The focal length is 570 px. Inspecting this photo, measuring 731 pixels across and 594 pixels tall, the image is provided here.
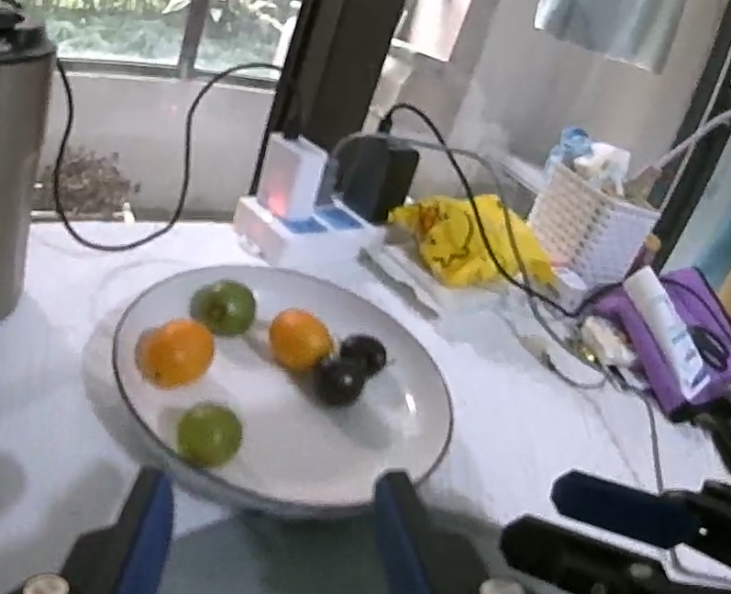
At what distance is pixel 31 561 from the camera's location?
16.6cm

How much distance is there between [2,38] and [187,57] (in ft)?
1.040

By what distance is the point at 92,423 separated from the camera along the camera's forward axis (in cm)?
23.4

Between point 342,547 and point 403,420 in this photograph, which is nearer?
point 342,547

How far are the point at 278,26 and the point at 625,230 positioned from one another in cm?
39.4

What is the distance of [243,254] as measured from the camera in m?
0.415

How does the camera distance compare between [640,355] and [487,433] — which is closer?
[487,433]

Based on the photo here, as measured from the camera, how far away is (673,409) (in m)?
0.416

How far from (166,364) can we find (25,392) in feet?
0.239

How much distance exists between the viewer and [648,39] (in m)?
0.750

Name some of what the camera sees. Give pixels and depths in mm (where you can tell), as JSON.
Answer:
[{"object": "grey glass plate", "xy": [304, 450]}, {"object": "white plate", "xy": [402, 424], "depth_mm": 299}]

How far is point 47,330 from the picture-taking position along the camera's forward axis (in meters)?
0.273

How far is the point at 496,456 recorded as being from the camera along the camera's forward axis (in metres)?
0.317

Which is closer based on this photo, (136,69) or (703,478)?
(703,478)

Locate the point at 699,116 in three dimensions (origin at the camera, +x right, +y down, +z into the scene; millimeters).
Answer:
(664, -357, 919)

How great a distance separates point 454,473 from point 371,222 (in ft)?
0.779

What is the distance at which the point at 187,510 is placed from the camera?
0.217 meters

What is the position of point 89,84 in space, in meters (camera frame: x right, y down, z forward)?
(-0.251, -0.207, 0.459)
